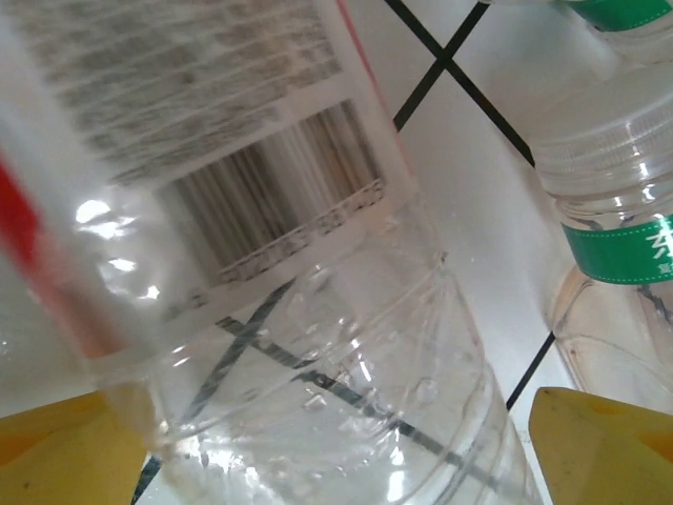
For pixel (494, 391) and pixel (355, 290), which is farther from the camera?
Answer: pixel (494, 391)
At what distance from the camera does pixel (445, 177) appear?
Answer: roughly 0.130 m
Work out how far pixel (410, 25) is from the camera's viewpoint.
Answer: roughly 0.119 m
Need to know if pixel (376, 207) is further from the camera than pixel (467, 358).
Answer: nope
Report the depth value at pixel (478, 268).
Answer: roughly 0.140 m
